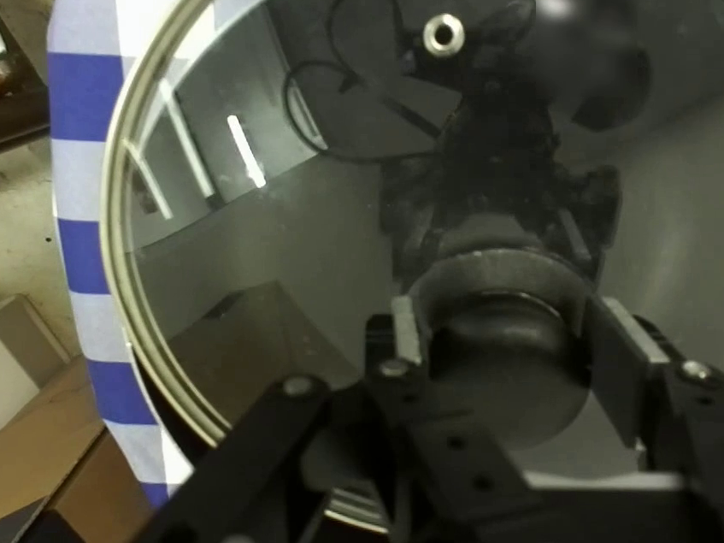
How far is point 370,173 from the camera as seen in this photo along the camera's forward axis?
195 millimetres

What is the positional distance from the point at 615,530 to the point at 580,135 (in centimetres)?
12.5

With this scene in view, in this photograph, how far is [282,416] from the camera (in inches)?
4.39

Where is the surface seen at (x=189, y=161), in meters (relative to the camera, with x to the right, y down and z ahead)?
(-0.054, -0.035, 0.200)

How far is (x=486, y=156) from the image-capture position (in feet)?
0.61

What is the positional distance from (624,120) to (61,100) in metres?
0.26

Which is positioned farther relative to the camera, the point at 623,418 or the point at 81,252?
the point at 81,252

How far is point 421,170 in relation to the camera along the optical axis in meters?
0.19

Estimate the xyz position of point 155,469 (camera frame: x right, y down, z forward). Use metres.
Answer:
(-0.124, 0.119, 0.383)

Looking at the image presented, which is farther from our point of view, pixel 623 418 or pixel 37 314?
pixel 37 314

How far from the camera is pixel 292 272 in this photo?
207mm

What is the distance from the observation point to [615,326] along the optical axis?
0.14m

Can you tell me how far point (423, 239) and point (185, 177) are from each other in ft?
0.26

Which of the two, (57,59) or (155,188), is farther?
(57,59)

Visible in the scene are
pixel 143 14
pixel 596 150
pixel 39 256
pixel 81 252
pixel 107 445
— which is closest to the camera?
pixel 596 150

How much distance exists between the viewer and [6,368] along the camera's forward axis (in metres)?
1.16

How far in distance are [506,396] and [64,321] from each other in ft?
4.12

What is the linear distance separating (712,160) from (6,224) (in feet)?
4.10

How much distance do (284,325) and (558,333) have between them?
0.310 feet

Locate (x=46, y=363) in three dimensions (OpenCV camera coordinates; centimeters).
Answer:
(-61.0, 17.9, 124.2)

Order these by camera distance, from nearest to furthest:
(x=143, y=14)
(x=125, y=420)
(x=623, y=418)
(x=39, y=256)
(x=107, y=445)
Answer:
1. (x=623, y=418)
2. (x=143, y=14)
3. (x=125, y=420)
4. (x=107, y=445)
5. (x=39, y=256)

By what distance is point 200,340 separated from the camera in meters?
0.21

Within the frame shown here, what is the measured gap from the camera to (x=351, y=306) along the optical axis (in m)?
0.21
